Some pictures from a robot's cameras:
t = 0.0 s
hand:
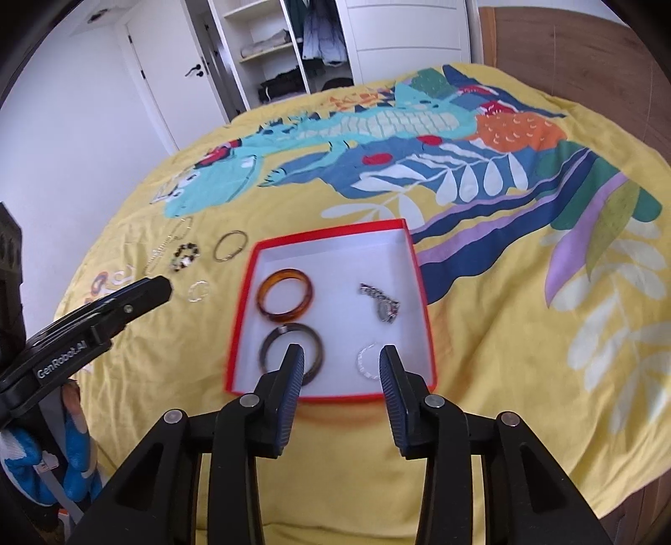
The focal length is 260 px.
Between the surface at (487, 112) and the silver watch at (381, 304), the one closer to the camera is the silver watch at (381, 304).
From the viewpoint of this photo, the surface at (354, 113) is 68 centimeters away.
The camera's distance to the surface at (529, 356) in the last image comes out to 20 centimeters.
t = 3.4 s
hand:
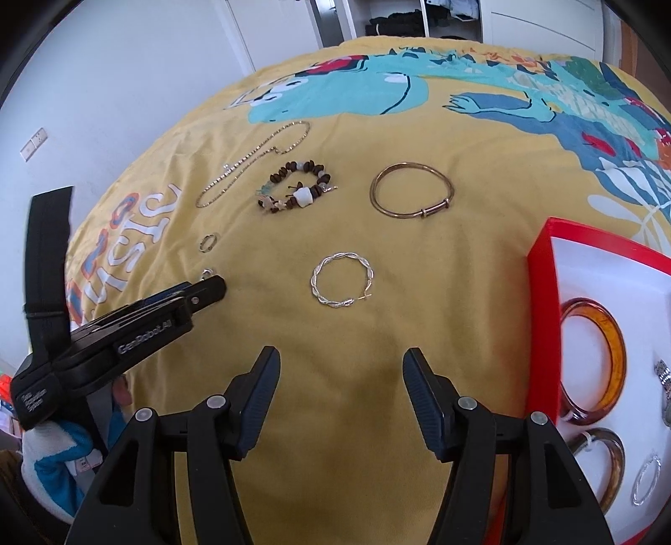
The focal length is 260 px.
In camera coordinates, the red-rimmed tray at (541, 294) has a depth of 11 centimeters.
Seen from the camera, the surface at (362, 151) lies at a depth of 23 centimeters.
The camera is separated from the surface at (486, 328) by 12 centimeters.
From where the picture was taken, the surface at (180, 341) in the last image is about 16 centimeters away.
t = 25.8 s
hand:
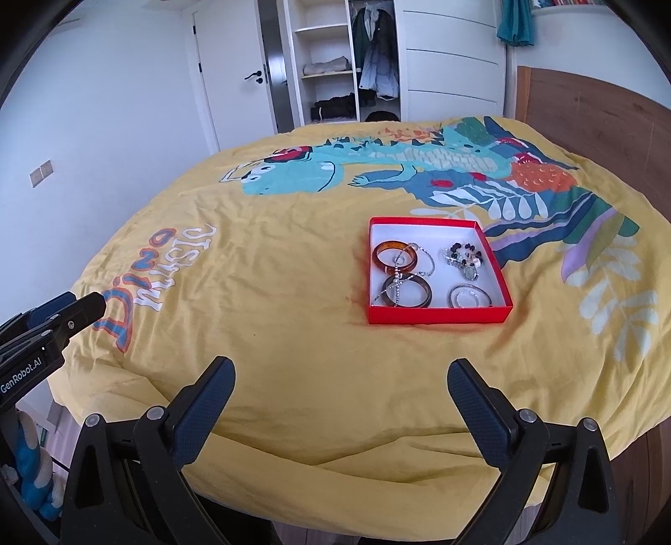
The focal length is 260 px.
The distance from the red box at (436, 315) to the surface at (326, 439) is 20 centimeters.
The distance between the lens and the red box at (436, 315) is 32 centimeters.
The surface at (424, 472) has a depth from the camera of 20 centimeters.
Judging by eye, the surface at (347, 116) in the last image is 155 centimeters from the camera.
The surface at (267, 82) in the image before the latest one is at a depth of 54 centimeters.
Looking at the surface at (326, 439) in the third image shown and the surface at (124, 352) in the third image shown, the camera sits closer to the surface at (326, 439) in the third image shown.
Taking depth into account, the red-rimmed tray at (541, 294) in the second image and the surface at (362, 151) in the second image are 20 centimeters apart.
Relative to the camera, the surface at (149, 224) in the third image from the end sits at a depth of 56 centimeters.
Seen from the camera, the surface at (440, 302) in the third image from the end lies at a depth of 27 centimeters.
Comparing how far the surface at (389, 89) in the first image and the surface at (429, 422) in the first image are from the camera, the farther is the surface at (389, 89) in the first image.
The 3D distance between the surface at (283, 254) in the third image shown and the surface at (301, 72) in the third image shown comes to 160 centimeters.
